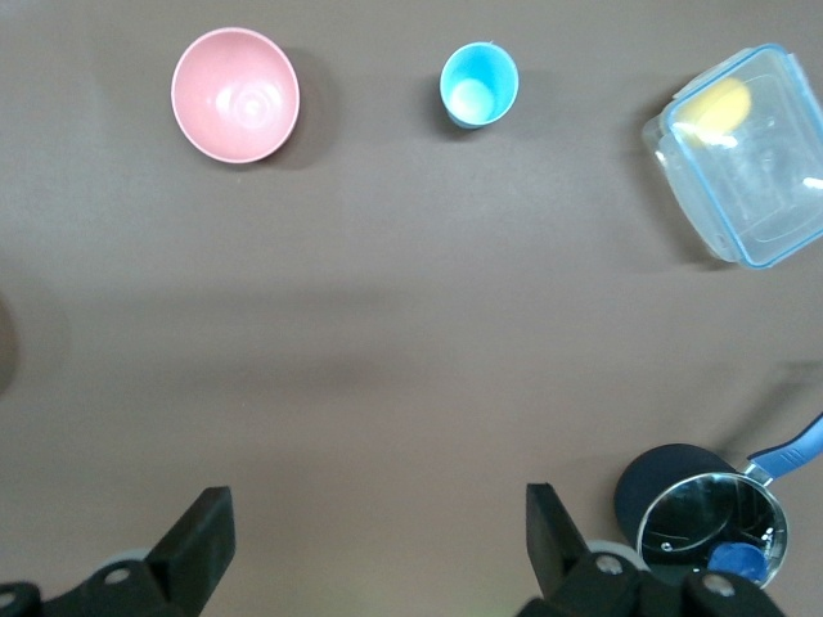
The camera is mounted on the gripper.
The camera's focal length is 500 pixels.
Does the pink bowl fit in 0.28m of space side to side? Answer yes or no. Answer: Yes
